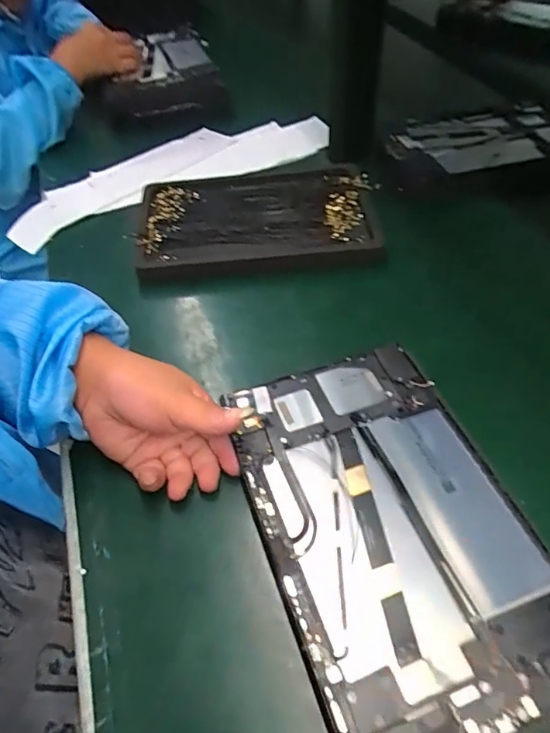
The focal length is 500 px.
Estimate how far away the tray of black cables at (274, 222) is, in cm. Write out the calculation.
Edge pixels: (136, 239), (376, 219)
Physical span ~ 25.9 cm
Span in the image = sqrt((376 - 136)**2 + (239 - 219)**2) = 241 px
Depth = focal length * physical span / span in the image = 500 * 25.9 / 241 = 53.7 cm
